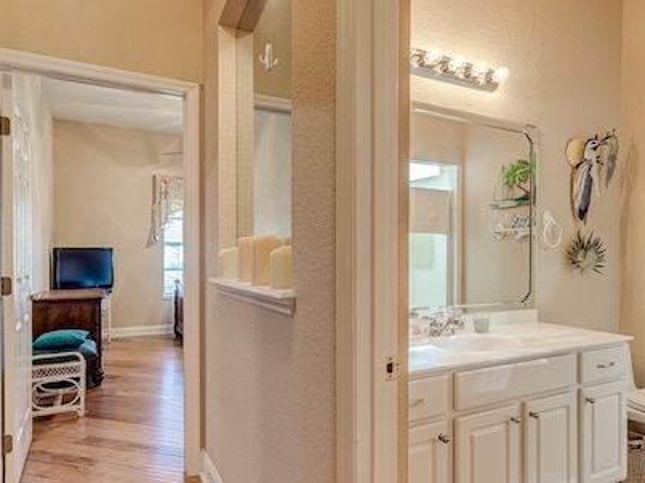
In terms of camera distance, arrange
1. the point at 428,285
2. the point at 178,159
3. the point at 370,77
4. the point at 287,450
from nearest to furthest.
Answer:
the point at 370,77
the point at 287,450
the point at 428,285
the point at 178,159

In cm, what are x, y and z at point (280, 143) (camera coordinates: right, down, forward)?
(-16, -39, 188)

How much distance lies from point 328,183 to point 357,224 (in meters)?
0.17

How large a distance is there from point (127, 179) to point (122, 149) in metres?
0.42

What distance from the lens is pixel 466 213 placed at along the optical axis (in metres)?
2.44

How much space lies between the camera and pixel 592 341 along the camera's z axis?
2037 mm

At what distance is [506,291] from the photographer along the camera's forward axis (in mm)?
2561

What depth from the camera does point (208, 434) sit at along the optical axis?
7.61ft

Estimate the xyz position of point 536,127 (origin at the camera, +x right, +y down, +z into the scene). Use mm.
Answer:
(1273, -672, 2672)

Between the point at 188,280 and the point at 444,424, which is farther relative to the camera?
the point at 188,280

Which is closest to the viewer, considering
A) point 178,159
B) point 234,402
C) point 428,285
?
point 234,402

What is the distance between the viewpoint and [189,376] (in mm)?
2421

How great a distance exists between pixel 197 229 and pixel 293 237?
124 cm

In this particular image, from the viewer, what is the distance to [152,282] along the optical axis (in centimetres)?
683

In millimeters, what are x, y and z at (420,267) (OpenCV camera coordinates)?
(503, 138, 2309)

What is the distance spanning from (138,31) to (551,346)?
2444 mm

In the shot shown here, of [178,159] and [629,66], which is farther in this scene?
[178,159]

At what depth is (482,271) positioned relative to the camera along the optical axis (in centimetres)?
249

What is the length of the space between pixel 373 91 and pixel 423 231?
1.39 m

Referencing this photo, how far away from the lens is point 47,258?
215 inches

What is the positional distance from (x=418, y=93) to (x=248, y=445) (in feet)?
5.88

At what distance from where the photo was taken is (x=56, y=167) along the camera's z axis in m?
6.26

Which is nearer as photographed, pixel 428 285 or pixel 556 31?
pixel 428 285
